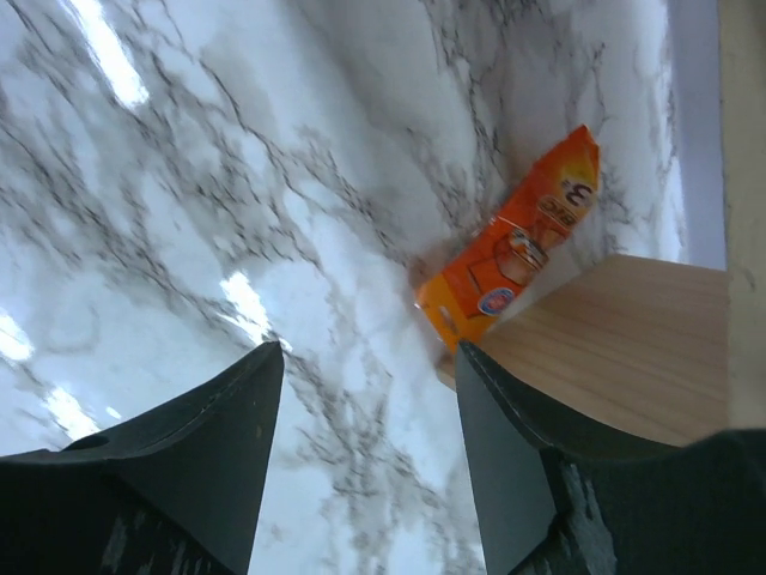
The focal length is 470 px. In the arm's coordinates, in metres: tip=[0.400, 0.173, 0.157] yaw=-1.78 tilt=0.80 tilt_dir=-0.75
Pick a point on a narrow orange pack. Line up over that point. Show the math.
Narrow orange pack: at (461, 300)
Going straight down, the gripper lands at: (262, 280)
Error right in the image ≈ 0.124 m
Error up in the image ≈ -0.023 m
Image right, in the arm's axes = (cos(yaw), sin(yaw)) = (cos(-1.78), sin(-1.78)) = (-0.208, -0.978)
Image up, in the arm's axes = (-sin(yaw), cos(yaw)) = (0.978, -0.208)
Move = error right * image right + error up * image up = 0.124 * (-0.208, -0.978) + (-0.023) * (0.978, -0.208) = (-0.048, -0.116) m
Target = tip + move = (0.400, 0.173) + (-0.048, -0.116) = (0.352, 0.057) m
Length of the move = sqrt((-0.048)^2 + (-0.116)^2) = 0.126 m
Lined up before moving (within 0.02 m)? 0.126 >= 0.02, so no
